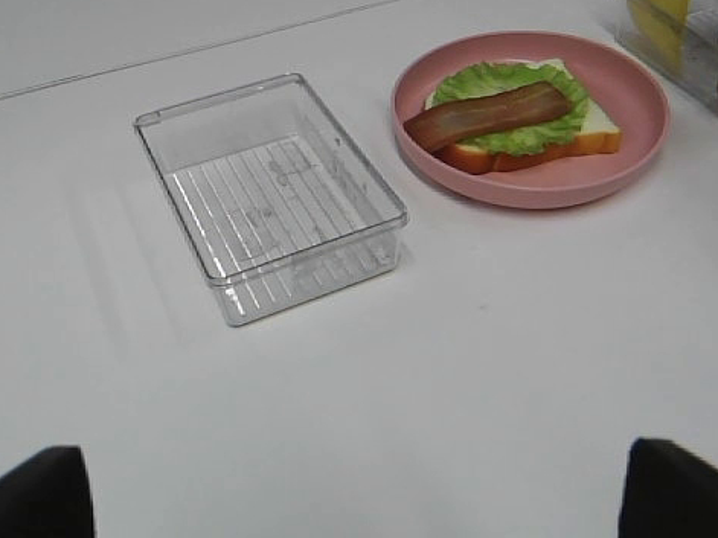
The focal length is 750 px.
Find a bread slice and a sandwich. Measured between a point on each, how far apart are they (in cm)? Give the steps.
Bread slice: at (599, 136), depth ≈ 56.2 cm
Sandwich: at (499, 116), depth ≈ 56.2 cm
Offset across the image ≈ 7.6 cm
Depth offset = 56.2 − 56.2 = 0.0 cm
Distance = √(offset across the image² + depth offset²) = √(7.6² + 0.0²) = 7.6 cm
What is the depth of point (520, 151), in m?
0.549
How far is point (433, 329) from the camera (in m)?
0.470
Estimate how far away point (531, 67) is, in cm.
61.1
